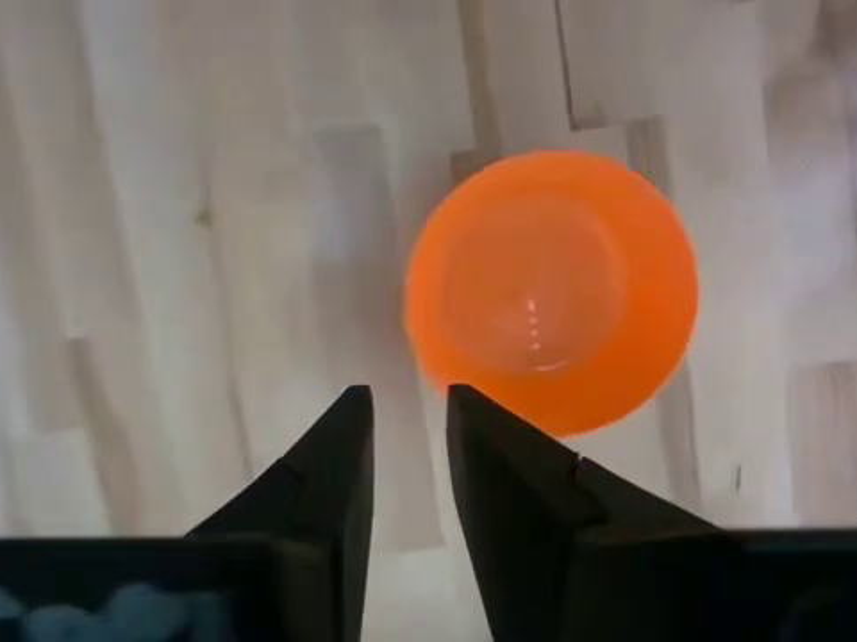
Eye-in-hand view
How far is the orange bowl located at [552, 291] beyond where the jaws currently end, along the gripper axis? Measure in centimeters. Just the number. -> 17.0
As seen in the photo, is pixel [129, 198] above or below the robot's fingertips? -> above
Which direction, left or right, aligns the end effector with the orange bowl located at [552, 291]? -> right
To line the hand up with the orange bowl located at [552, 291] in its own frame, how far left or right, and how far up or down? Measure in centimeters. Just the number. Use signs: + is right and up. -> 7.7, -2.8
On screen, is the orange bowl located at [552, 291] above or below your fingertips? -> above
